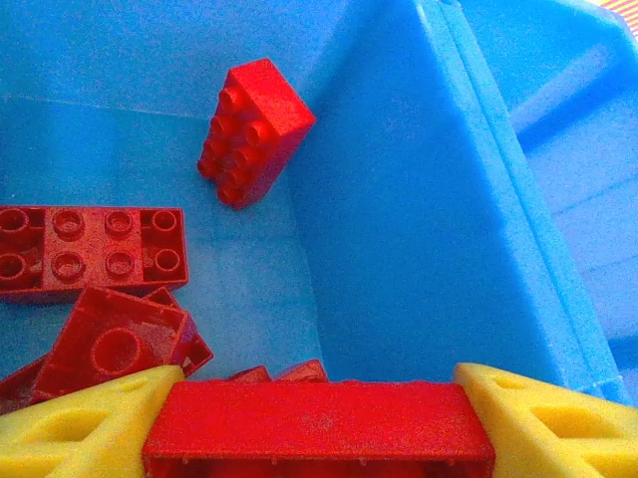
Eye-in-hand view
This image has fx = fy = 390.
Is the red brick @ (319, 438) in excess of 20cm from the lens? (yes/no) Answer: no
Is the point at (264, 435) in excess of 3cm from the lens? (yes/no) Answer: yes
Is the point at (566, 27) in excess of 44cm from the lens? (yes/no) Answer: no
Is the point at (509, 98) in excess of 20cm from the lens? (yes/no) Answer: yes
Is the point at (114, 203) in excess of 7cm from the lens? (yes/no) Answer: yes
